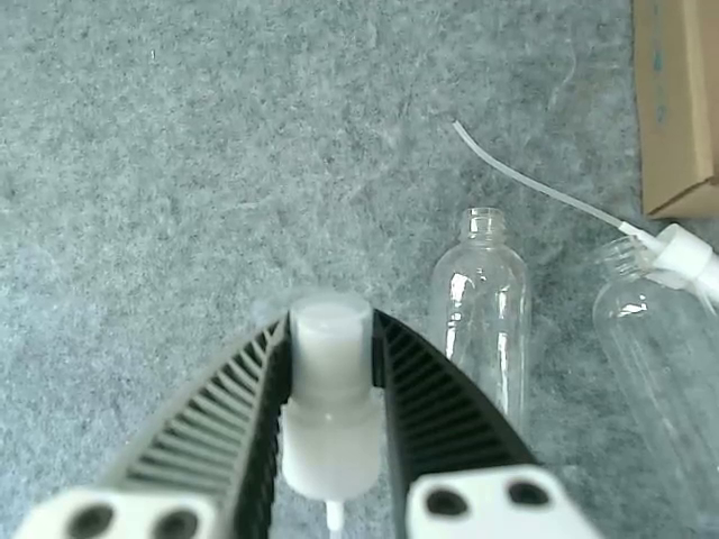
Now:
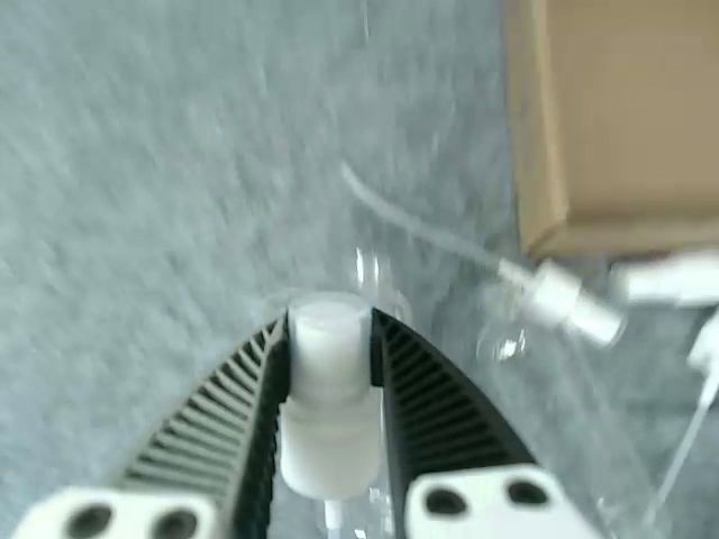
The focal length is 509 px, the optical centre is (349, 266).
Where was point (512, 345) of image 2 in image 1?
[633, 304]
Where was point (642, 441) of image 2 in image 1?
out of view
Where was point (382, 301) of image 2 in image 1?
[492, 258]
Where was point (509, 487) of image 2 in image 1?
on the gripper
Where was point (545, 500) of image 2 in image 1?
on the gripper
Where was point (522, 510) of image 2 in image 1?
on the gripper
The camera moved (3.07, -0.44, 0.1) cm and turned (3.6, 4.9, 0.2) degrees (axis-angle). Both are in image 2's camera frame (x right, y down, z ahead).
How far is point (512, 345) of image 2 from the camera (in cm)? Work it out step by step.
In image 1: (633, 304)
Lens distortion: small
Without the rotation = (633, 304) rotated by (-3.6, -4.9, -0.2) degrees = (580, 333)
Shift in x = 580 - 512 = 68 px
Pixels from centre = 580 - 349 = 231 px
Depth = (focal length * move right - pixels from centre * move ahead) / shift = (509 * 3.07 - 231 * 0.1) / 68 = (1562.63 - 23.1) / 68 = 1539.53 / 68 = 22.6 cm
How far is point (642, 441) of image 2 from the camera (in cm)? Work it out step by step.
In image 1: out of view, so can't triangulate
Estimated depth ≈ 22.3 cm
